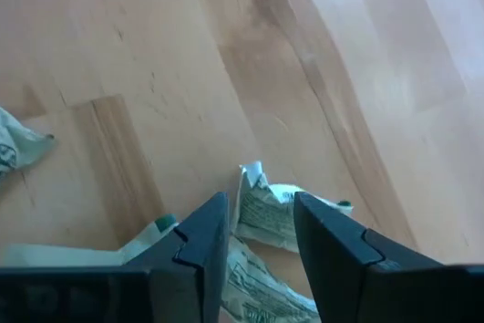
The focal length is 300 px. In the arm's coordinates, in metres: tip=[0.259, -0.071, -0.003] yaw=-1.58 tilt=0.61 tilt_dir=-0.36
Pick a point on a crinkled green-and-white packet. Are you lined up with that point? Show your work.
Crinkled green-and-white packet: pixel (1, 145)
Going straight down, the gripper lands at: (266, 208)
Offset right in the picture ~ -0.087 m
Offset up in the picture ~ 0.017 m
Picture right, in the arm's axes = (cos(yaw), sin(yaw)) = (cos(-1.58), sin(-1.58)) = (-0.009, -1.000)
Picture up, in the arm's axes = (-sin(yaw), cos(yaw)) = (1.000, -0.009)
Move = offset right * picture right + offset up * picture up = -0.087 * (-0.009, -1.000) + 0.017 * (1.000, -0.009) = (0.018, 0.087) m
Goal = tip + move = (0.259, -0.071) + (0.018, 0.087) = (0.277, 0.016) m
Length of the move = sqrt(0.018**2 + 0.087**2) = 0.089 m
Lined up (within 0.02 m)? 0.089 >= 0.02, so no
